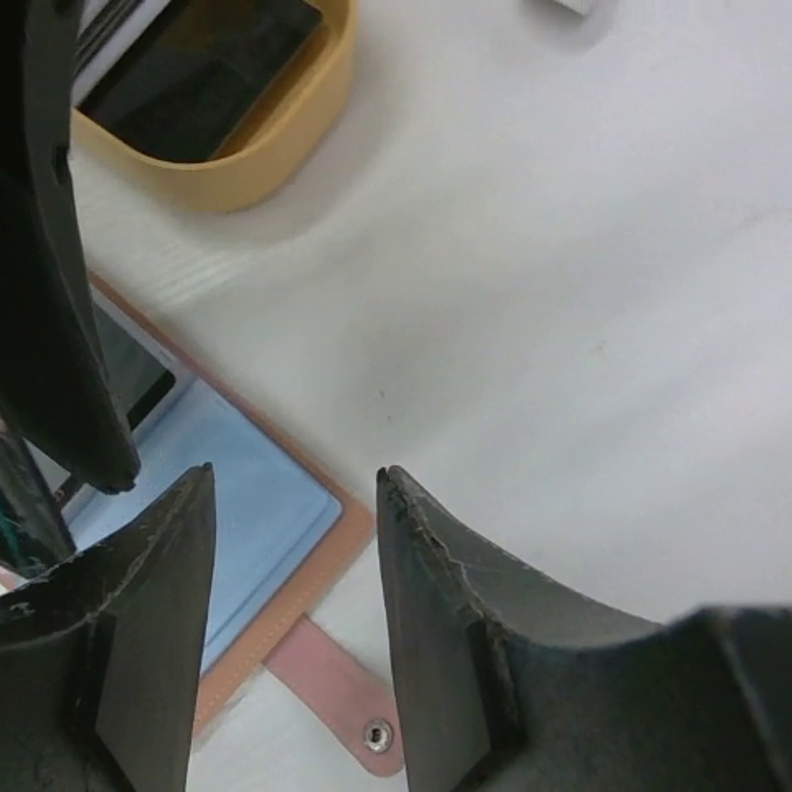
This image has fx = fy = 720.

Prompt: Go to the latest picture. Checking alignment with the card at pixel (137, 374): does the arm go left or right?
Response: left

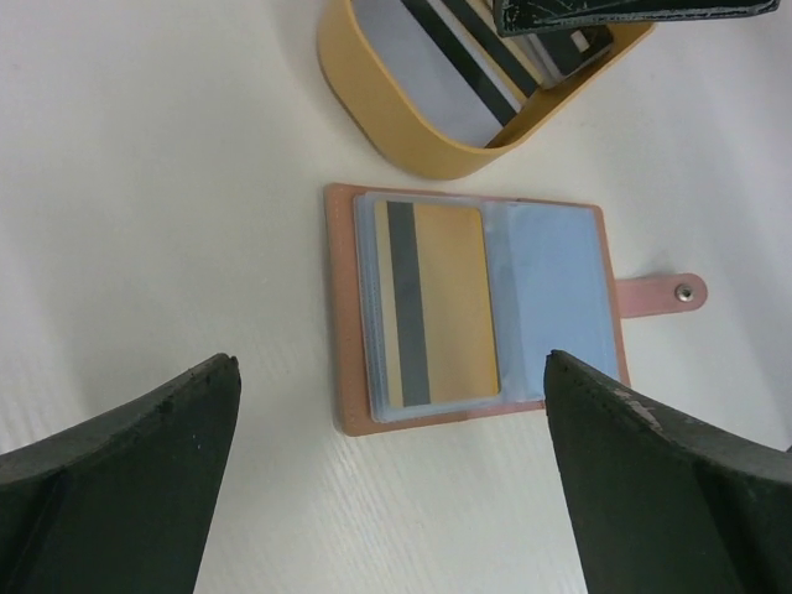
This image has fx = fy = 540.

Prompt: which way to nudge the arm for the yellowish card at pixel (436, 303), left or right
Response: right

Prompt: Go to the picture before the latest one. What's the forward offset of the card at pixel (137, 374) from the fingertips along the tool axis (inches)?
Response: approximately 3.3 inches

